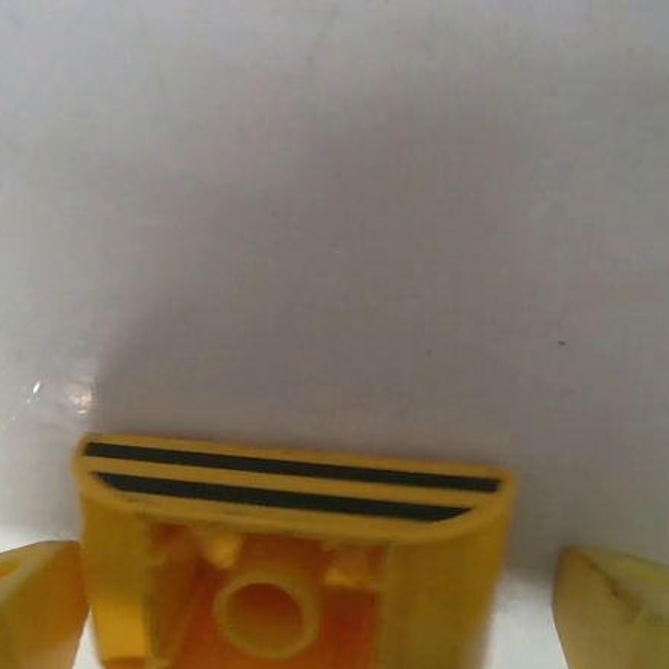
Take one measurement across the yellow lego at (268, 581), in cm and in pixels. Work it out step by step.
Real size ≈ 5.6 cm
Edge pixels: (83, 566), (491, 601)
Size in pixels = √((491 − 83)² + (601 − 566)²) = 409 px
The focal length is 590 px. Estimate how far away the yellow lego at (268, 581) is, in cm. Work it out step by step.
Distance from the camera = focal length × real size ÷ size in pixels = 590 × 5.6 ÷ 409 = 8.1 cm
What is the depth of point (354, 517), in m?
0.073
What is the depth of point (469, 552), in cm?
7.2
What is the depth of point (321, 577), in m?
0.077
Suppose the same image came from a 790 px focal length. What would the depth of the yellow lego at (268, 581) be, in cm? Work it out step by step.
Distance from the camera = focal length × real size ÷ size in pixels = 790 × 5.6 ÷ 409 = 10.8 cm
